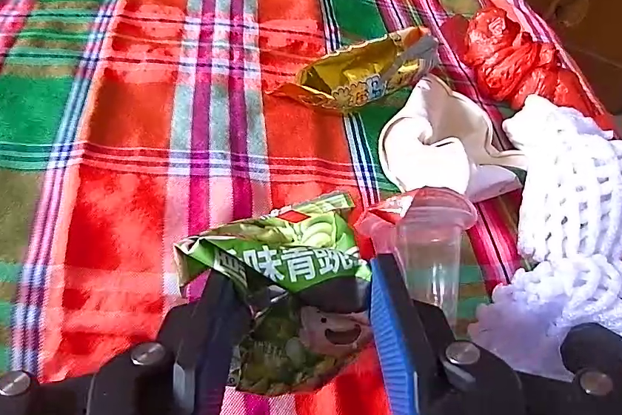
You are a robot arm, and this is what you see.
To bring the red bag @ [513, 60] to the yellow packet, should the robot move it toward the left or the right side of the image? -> left
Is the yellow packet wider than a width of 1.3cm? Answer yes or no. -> yes
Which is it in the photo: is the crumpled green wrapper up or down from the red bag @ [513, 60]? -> down
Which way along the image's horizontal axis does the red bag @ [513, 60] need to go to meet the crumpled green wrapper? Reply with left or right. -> left
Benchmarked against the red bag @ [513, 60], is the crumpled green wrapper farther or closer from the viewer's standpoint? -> closer
